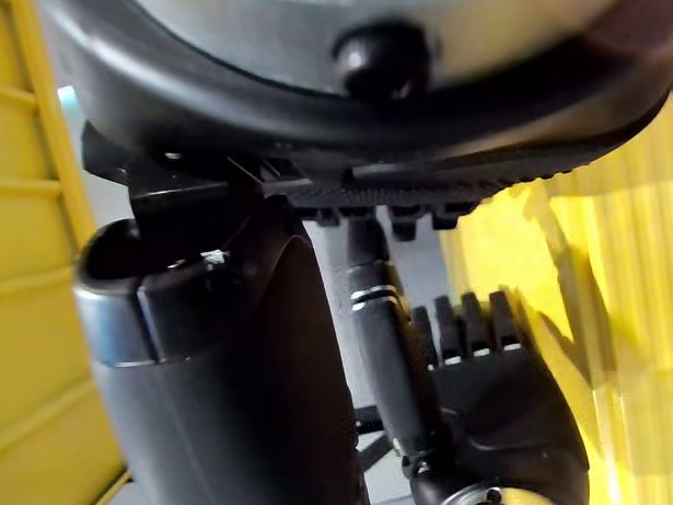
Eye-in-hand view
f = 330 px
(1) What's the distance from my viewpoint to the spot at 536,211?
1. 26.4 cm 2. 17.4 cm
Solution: 2
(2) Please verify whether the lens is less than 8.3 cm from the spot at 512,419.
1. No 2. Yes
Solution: 1
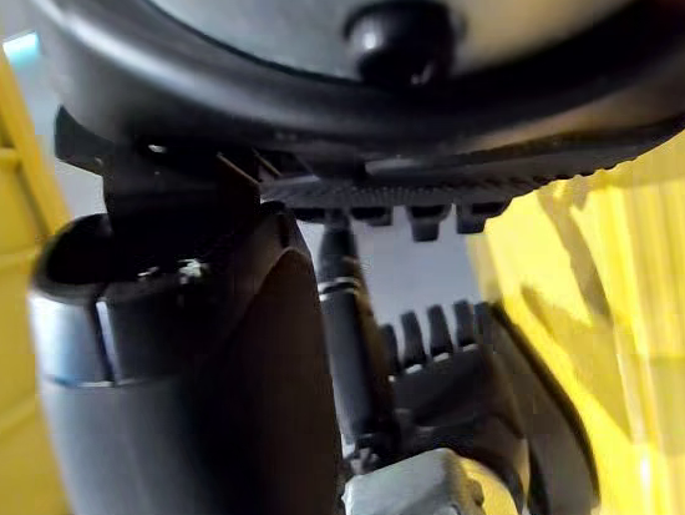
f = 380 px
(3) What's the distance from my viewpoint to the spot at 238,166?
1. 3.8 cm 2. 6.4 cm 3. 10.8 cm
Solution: 2
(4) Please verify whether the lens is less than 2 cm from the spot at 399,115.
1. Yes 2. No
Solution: 2
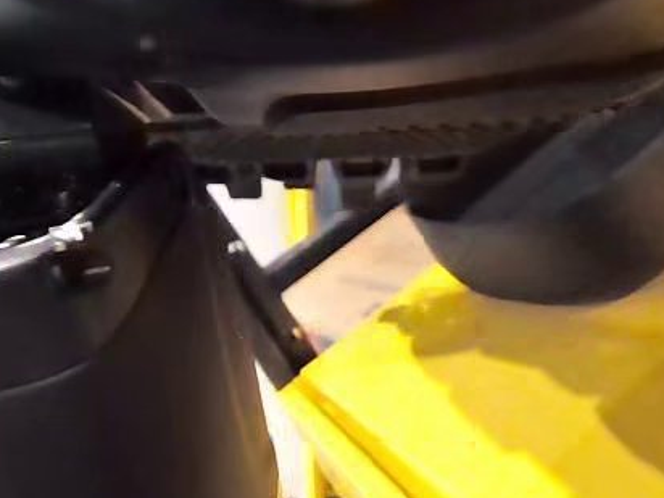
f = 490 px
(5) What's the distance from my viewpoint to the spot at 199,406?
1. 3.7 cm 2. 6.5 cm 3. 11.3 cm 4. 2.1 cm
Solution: 2
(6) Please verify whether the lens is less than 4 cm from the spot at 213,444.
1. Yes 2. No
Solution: 2
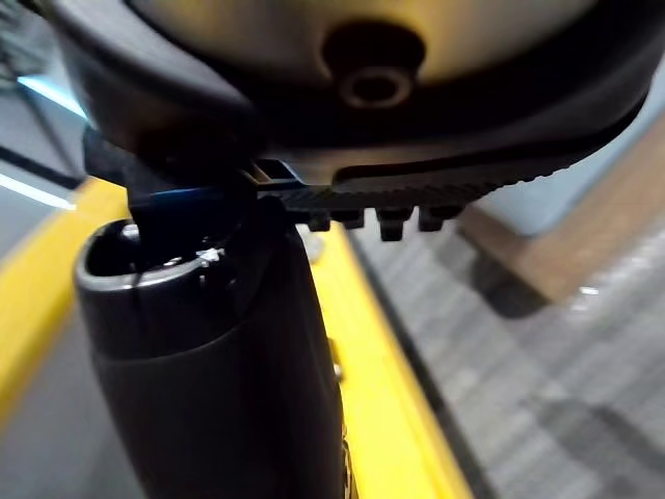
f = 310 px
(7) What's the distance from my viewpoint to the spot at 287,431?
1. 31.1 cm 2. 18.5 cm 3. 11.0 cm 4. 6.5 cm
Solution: 4
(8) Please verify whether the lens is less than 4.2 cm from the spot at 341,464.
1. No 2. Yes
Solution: 1
